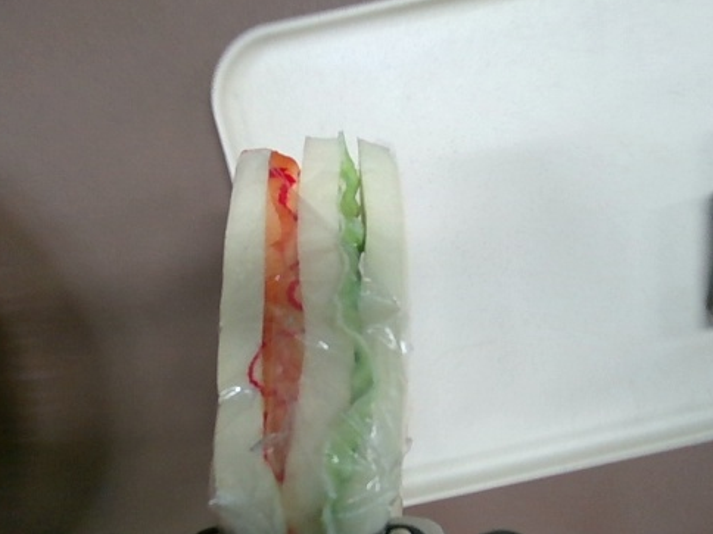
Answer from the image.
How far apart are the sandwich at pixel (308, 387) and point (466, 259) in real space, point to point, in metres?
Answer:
roughly 0.189 m
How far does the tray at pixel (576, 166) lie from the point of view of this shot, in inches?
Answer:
roughly 11.5 in
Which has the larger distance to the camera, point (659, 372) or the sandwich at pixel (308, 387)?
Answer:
point (659, 372)
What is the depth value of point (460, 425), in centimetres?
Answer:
roughly 32.6 cm
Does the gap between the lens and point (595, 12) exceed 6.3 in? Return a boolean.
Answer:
true
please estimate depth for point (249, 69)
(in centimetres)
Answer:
roughly 28.3 cm
